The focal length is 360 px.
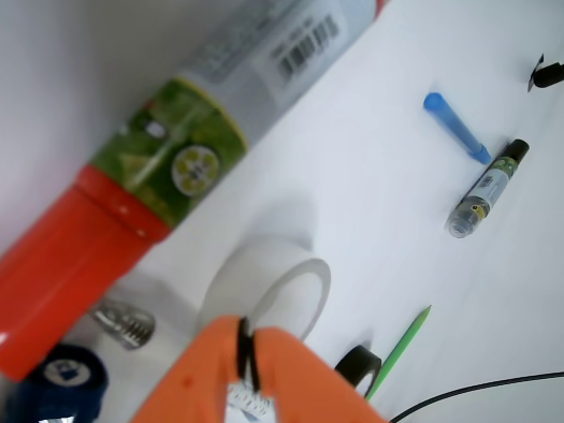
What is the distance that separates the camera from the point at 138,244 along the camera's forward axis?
0.213 ft

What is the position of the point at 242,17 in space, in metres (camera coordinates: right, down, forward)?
(-0.007, -0.036, 0.071)

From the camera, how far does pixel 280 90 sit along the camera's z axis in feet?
0.234

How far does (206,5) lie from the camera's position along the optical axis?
7.4 cm

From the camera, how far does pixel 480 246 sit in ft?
1.595

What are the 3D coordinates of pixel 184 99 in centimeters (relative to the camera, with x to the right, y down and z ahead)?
(-1.7, -1.9, 6.5)

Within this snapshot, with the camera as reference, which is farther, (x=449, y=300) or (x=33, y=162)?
(x=449, y=300)

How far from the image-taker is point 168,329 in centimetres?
10.4

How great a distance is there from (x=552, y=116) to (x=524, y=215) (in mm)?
135

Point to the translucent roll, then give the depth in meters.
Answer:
[269, 285], 0.105 meters

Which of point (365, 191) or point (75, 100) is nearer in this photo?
point (75, 100)

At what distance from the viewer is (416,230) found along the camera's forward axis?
9.84 inches

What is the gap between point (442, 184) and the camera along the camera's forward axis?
0.248 m

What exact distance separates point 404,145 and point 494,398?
0.684 meters

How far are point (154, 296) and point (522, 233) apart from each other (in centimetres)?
56.6

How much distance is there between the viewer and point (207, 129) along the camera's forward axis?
6.5 centimetres

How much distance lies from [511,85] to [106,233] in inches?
12.14
